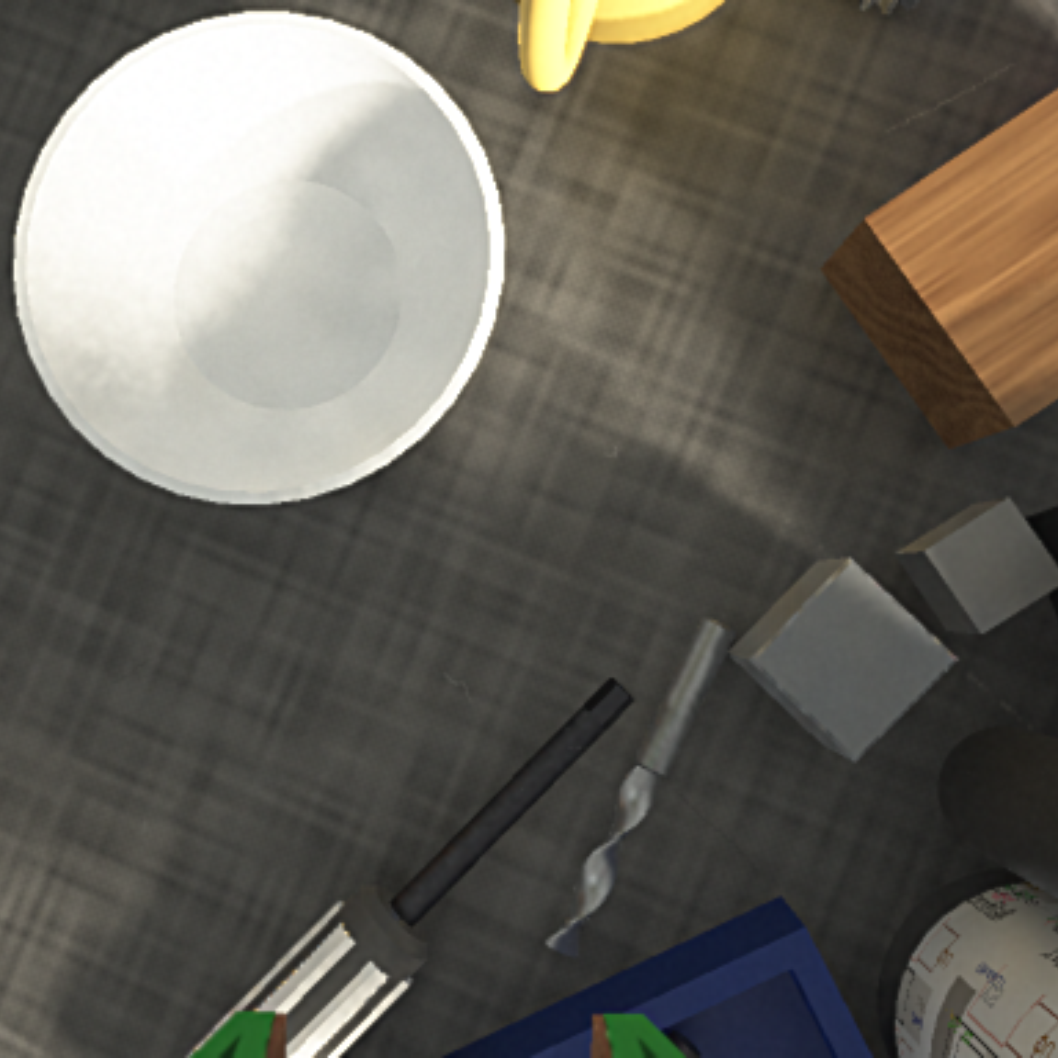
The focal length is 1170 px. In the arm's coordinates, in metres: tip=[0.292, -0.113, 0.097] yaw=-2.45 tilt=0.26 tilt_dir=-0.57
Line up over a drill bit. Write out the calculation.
Drill bit: pixel (646, 775)
Where the gripper would land: (500, 758)
Gap right in the picture ~ 0.036 m
Gap up in the picture ~ -0.003 m
Picture right, in the arm's axes = (cos(yaw), sin(yaw)) = (cos(-2.45), sin(-2.45)) = (-0.770, -0.638)
Picture up, in the arm's axes = (-sin(yaw), cos(yaw)) = (0.638, -0.770)
Move = gap right * picture right + gap up * picture up = 0.036 * (-0.770, -0.638) + (-0.003) * (0.638, -0.770) = (-0.030, -0.021) m
Goal = tip + move = (0.292, -0.113) + (-0.030, -0.021) = (0.262, -0.134) m
Length of the move = sqrt((-0.030)**2 + (-0.021)**2) = 0.037 m
Already lined up (within 0.02 m)? 0.037 >= 0.02, so no
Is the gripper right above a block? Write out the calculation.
Block: pixel (841, 657)
Where the gripper would land: (500, 758)
Gap right in the picture ~ 0.078 m
Gap up in the picture ~ 0.029 m
Picture right, in the arm's axes = (cos(yaw), sin(yaw)) = (cos(-2.45), sin(-2.45)) = (-0.770, -0.638)
Picture up, in the arm's axes = (-sin(yaw), cos(yaw)) = (0.638, -0.770)
Move = gap right * picture right + gap up * picture up = 0.078 * (-0.770, -0.638) + 0.029 * (0.638, -0.770) = (-0.042, -0.072) m
Goal = tip + move = (0.292, -0.113) + (-0.042, -0.072) = (0.250, -0.185) m
Length of the move = sqrt((-0.042)**2 + (-0.072)**2) = 0.083 m
Lined up (within 0.02 m)? 0.083 >= 0.02, so no
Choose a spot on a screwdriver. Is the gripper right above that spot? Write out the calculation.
Screwdriver: pixel (389, 927)
Where the gripper would land: (500, 758)
Gap right in the picture ~ -0.025 m
Gap up in the picture ~ -0.036 m
Picture right, in the arm's axes = (cos(yaw), sin(yaw)) = (cos(-2.45), sin(-2.45)) = (-0.770, -0.638)
Picture up, in the arm's axes = (-sin(yaw), cos(yaw)) = (0.638, -0.770)
Move = gap right * picture right + gap up * picture up = -0.025 * (-0.770, -0.638) + (-0.036) * (0.638, -0.770) = (-0.004, 0.044) m
Goal = tip + move = (0.292, -0.113) + (-0.004, 0.044) = (0.288, -0.069) m
Length of the move = sqrt((-0.004)**2 + 0.044**2) = 0.044 m
Lined up (within 0.02 m)? 0.044 >= 0.02, so no
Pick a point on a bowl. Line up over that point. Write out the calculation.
Bowl: pixel (257, 257)
Where the gripper would land: (500, 758)
Gap right in the picture ~ -0.063 m
Gap up in the picture ~ 0.131 m
Picture right, in the arm's axes = (cos(yaw), sin(yaw)) = (cos(-2.45), sin(-2.45)) = (-0.770, -0.638)
Picture up, in the arm's axes = (-sin(yaw), cos(yaw)) = (0.638, -0.770)
Move = gap right * picture right + gap up * picture up = -0.063 * (-0.770, -0.638) + 0.131 * (0.638, -0.770) = (0.132, -0.061) m
Goal = tip + move = (0.292, -0.113) + (0.132, -0.061) = (0.424, -0.174) m
Length of the move = sqrt(0.132**2 + (-0.061)**2) = 0.145 m
Already lined up (within 0.02 m)? 0.145 >= 0.02, so no
